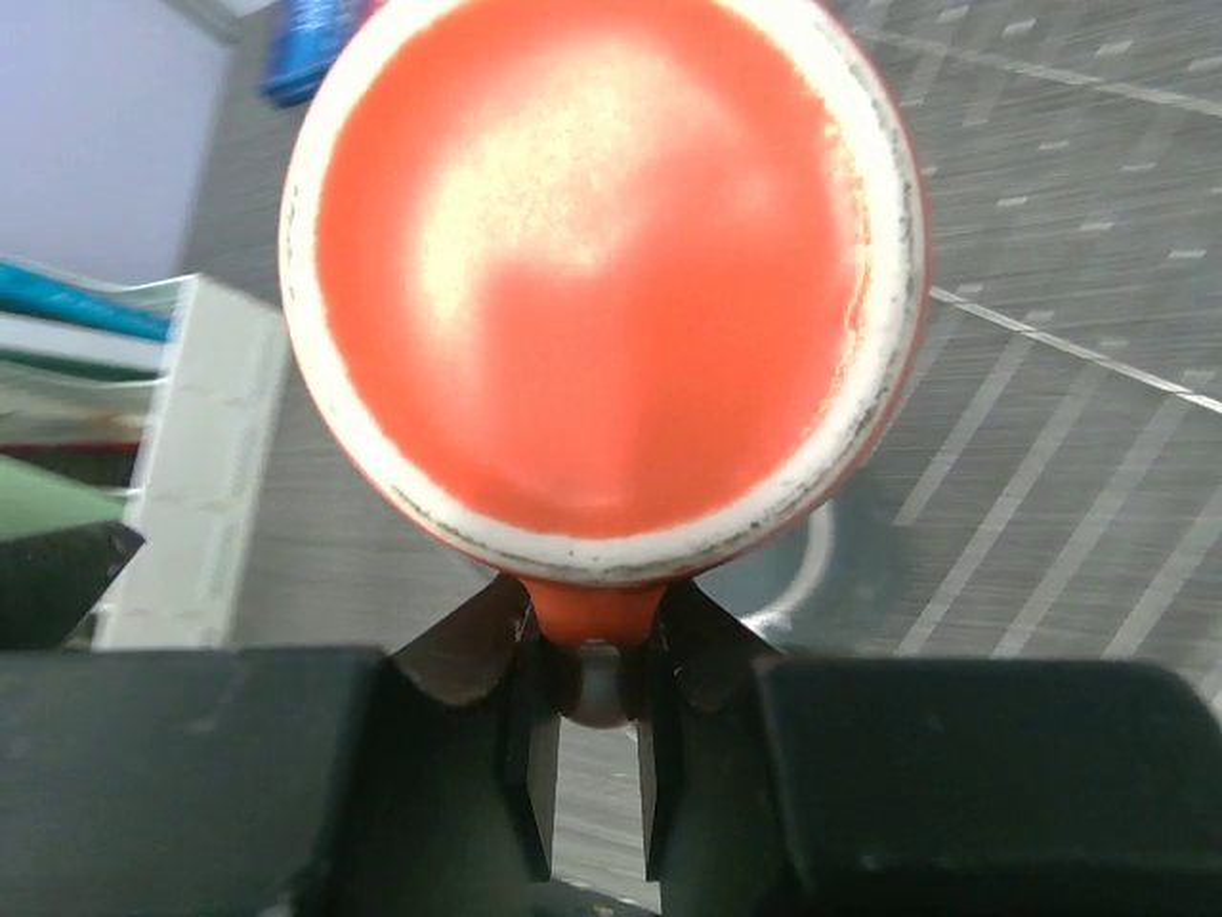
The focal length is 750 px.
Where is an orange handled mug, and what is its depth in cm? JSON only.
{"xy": [604, 272], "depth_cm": 8.0}
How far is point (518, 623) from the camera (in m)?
0.095
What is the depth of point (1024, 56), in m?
0.359
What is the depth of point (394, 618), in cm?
48.2
